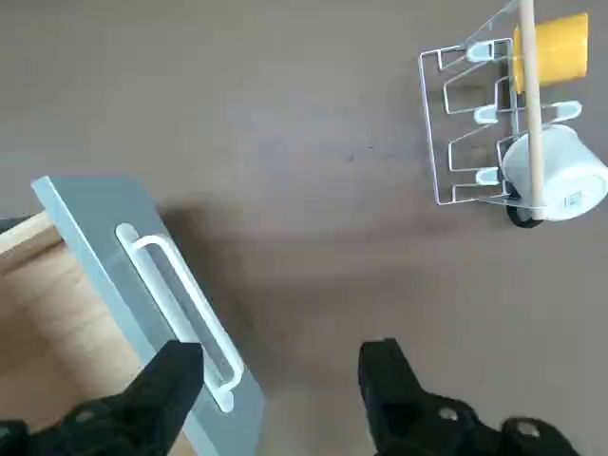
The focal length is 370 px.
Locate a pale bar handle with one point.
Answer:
[180, 304]

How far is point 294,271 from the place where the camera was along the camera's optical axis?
0.603 meters

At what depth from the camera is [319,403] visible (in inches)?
25.12

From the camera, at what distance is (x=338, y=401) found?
63.7 centimetres

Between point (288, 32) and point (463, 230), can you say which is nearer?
point (288, 32)

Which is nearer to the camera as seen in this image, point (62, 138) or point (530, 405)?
point (62, 138)

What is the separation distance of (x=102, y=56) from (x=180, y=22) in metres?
0.132

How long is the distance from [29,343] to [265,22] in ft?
1.759

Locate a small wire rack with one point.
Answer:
(474, 123)

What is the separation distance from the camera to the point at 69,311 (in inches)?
17.16

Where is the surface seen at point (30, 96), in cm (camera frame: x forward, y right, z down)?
(57.1, -43.3, -21.3)

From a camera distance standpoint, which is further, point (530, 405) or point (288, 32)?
point (530, 405)

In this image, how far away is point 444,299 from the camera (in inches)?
23.77

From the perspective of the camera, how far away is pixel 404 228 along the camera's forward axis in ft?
1.925

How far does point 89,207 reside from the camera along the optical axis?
1.026 feet

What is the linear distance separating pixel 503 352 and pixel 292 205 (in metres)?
0.433

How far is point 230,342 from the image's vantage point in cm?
35.5

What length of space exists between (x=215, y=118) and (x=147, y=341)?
37.9cm

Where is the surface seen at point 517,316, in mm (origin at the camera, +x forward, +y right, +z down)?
(605, 349, 141)
